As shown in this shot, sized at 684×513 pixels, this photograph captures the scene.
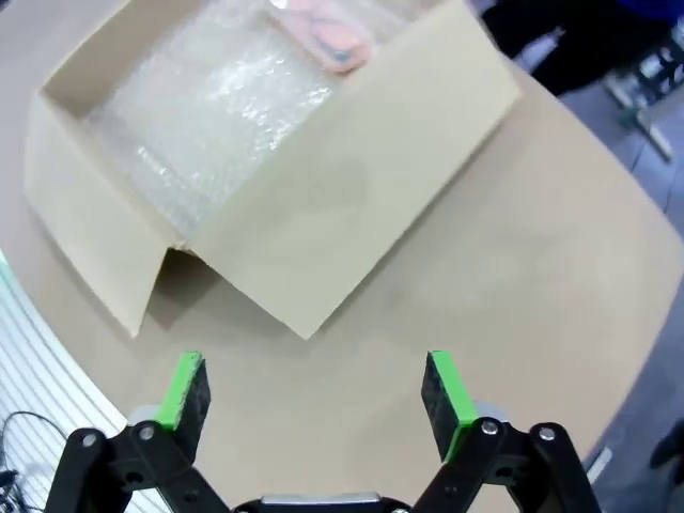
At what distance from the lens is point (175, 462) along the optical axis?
0.077 metres

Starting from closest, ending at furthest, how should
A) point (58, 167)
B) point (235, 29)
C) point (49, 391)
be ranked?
1. point (58, 167)
2. point (235, 29)
3. point (49, 391)

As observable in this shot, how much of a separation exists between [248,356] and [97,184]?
0.207 meters

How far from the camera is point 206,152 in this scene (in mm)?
363

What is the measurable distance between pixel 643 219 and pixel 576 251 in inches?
5.19

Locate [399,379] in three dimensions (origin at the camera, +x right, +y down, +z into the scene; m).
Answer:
(0.054, 0.111, 0.355)

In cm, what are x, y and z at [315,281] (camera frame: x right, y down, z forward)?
(-2.2, 1.5, 31.5)

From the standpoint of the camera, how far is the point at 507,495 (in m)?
0.342

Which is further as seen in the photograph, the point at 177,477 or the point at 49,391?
the point at 49,391

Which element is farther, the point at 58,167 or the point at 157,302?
the point at 157,302

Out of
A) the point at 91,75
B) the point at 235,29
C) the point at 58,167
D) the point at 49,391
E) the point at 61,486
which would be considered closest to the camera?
the point at 61,486

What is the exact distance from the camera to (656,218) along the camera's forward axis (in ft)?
1.266

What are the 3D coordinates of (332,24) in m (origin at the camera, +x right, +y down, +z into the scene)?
(-0.011, -0.259, 0.362)

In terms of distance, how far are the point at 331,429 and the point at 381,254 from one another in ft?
0.566

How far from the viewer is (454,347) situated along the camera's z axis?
0.360m

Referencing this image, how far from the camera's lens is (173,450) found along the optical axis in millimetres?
81

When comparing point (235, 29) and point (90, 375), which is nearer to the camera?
point (90, 375)

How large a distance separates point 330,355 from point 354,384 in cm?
3.6

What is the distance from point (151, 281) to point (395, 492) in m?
0.304

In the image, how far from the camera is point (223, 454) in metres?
0.342

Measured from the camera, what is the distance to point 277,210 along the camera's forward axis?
0.938ft

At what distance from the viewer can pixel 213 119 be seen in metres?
0.367

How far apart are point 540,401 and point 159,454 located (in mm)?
388
